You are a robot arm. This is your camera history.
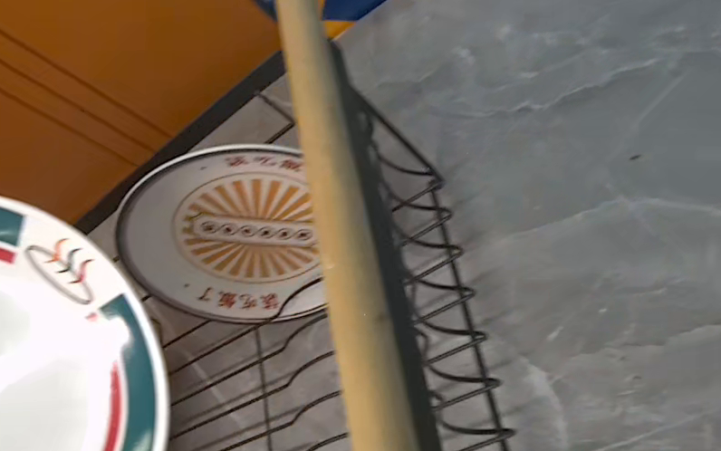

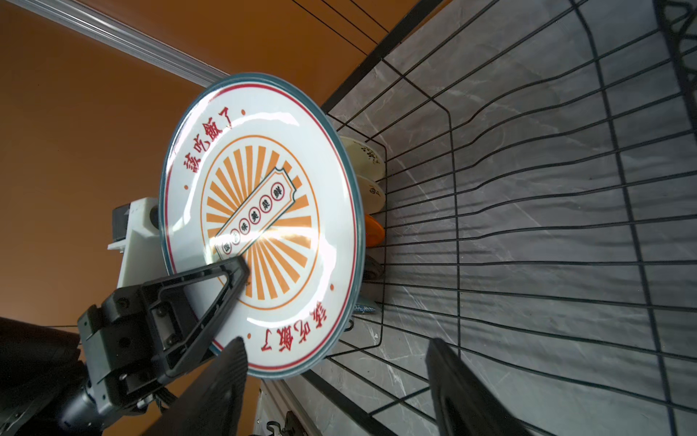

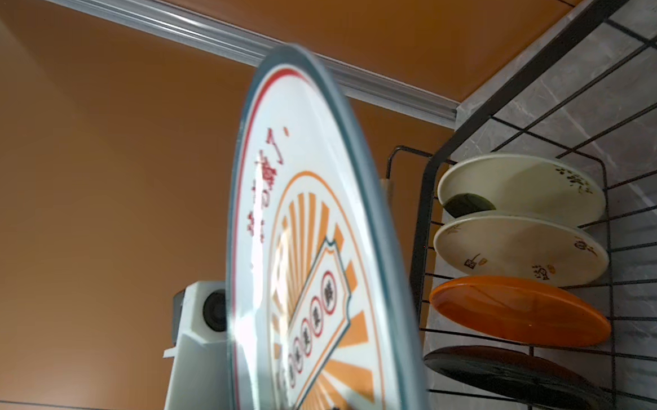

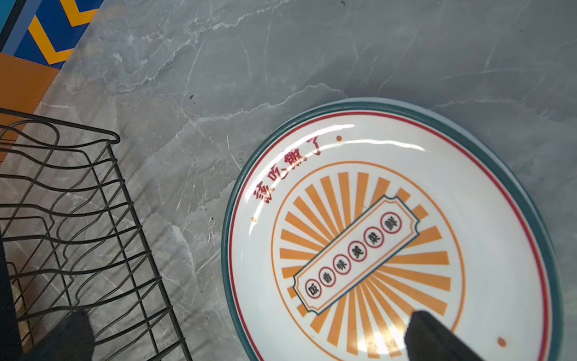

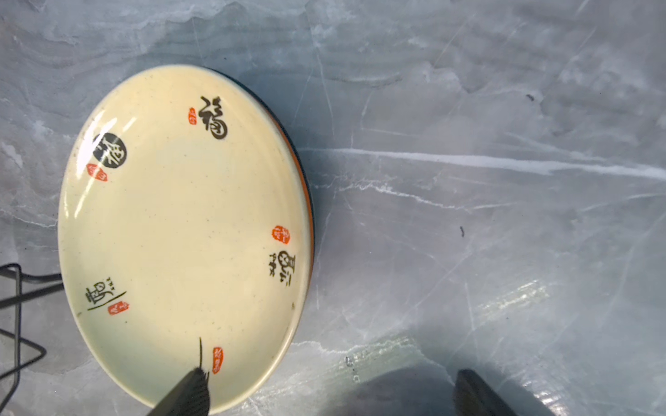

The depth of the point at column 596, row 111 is thirteen centimetres.
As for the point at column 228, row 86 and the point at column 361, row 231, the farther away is the point at column 361, row 231.
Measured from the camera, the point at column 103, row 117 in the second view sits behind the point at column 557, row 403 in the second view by thirty-six centimetres.
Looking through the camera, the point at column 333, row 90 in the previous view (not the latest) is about twenty-three centimetres away.
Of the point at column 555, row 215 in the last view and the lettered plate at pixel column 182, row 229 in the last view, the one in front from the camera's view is the point at column 555, row 215 in the last view.
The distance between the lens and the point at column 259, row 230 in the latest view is fifteen centimetres.
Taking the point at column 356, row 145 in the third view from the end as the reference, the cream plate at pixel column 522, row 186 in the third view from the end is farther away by twenty-five centimetres.
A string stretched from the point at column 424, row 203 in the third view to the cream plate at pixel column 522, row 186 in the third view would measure eleven centimetres.
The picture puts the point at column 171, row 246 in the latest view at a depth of seventeen centimetres.
